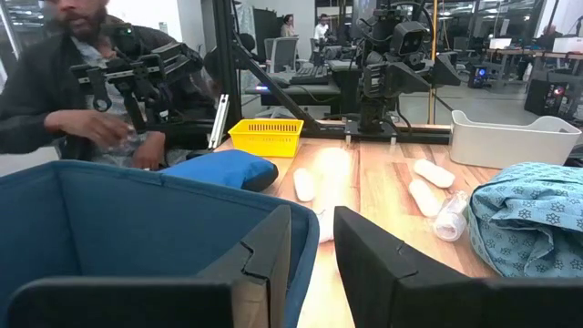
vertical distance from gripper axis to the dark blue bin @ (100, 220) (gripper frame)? 8.7 cm down
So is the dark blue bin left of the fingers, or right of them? left
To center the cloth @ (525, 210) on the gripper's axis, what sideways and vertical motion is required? 20.1 cm to the right and 7.5 cm down
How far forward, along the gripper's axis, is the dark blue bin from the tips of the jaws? 14.1 cm
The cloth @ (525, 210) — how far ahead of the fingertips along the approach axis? 13.7 cm
